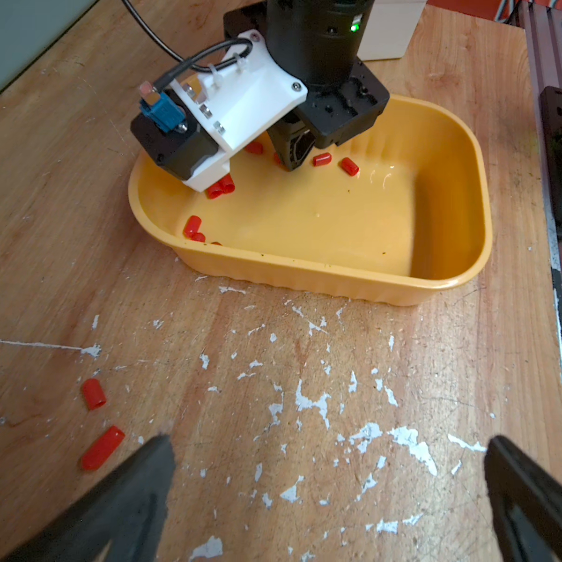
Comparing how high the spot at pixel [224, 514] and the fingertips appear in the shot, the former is lower.
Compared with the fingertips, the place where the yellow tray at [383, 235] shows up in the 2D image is higher.
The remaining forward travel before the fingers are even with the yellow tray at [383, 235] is 8 inches.
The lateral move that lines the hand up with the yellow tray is 2 inches right.
